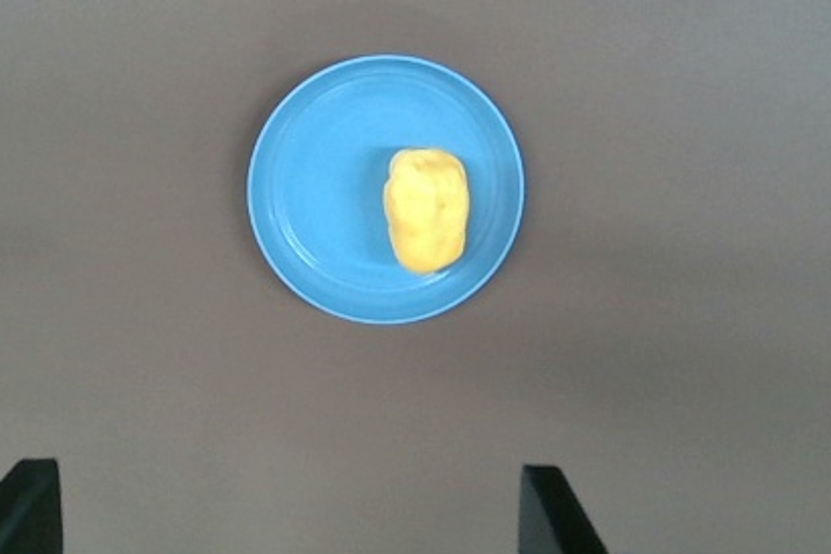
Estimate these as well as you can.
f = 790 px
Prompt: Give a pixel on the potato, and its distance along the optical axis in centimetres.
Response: 427,207, 52.9 cm

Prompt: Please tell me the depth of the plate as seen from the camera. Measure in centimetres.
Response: 57.5

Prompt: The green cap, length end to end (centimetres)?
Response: not found

